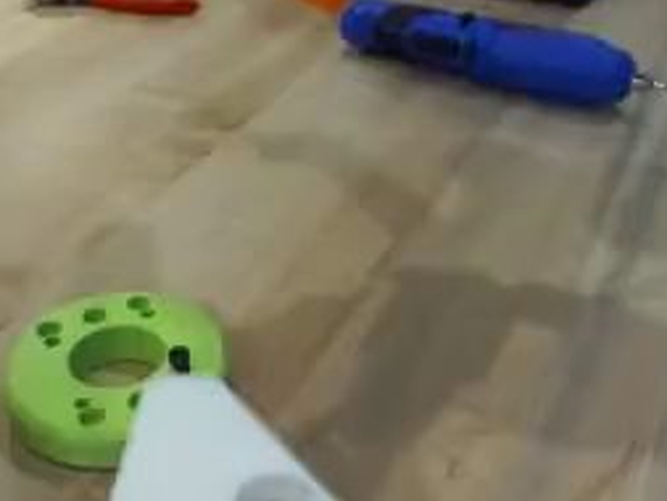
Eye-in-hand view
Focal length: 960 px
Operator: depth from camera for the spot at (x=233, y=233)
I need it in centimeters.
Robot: It's 50.1 cm away.
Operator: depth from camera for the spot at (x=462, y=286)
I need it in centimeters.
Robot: It's 46.8 cm away.
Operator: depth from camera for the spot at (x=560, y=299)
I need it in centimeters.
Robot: It's 45.9 cm away.
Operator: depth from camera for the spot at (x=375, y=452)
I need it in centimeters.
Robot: It's 37.8 cm away.
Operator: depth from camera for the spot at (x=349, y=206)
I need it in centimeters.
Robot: It's 52.5 cm away.
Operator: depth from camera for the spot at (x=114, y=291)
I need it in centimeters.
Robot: It's 46.0 cm away.
